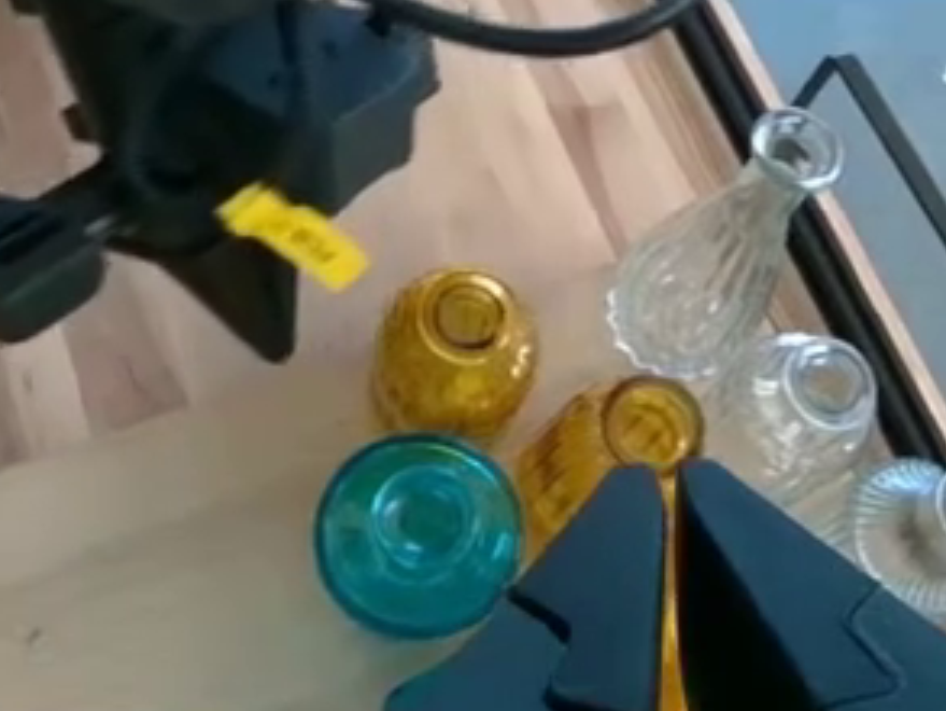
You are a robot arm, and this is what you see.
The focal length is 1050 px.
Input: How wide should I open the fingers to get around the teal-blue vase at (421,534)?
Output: 2.6 in
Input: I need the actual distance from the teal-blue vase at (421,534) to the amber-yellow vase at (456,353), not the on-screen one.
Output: 2.7 in
